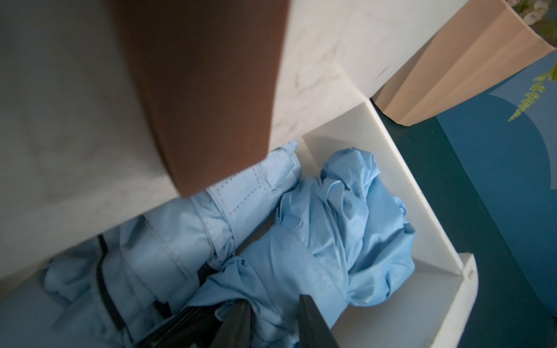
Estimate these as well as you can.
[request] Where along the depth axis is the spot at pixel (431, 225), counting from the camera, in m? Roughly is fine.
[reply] The spot at pixel (431, 225) has a depth from the camera of 0.12 meters.
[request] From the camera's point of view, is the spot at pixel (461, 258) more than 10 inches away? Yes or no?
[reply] no
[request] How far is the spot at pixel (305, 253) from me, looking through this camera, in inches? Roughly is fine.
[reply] The spot at pixel (305, 253) sits 4 inches from the camera.
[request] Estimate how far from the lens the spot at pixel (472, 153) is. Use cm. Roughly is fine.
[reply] The distance between the lens and the spot at pixel (472, 153) is 43 centimeters.
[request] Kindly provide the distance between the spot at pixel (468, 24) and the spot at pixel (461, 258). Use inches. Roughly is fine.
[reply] The distance of the spot at pixel (468, 24) from the spot at pixel (461, 258) is about 10 inches.
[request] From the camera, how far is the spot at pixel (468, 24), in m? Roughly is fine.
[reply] In camera coordinates, the spot at pixel (468, 24) has a depth of 0.23 meters.
